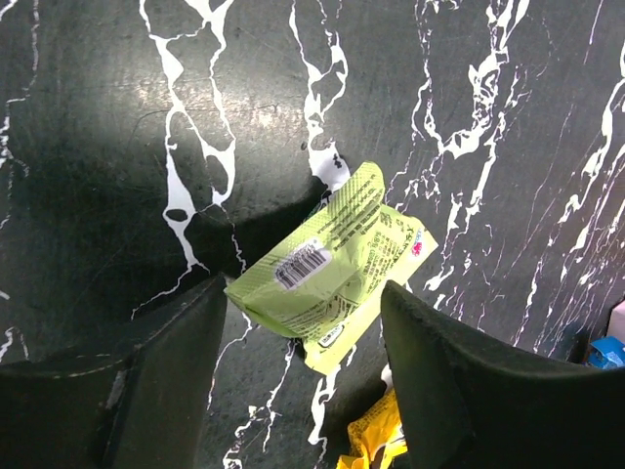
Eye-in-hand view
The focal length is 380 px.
What depth does the camera see the green packet at x=327, y=264 at? 139 millimetres
How far is pixel x=164, y=279 located from the green packet at x=327, y=264? 60 millimetres
For this image, determine the depth of pixel x=480, y=454. 68 millimetres
camera to pixel x=479, y=93 distance pls 186 millimetres
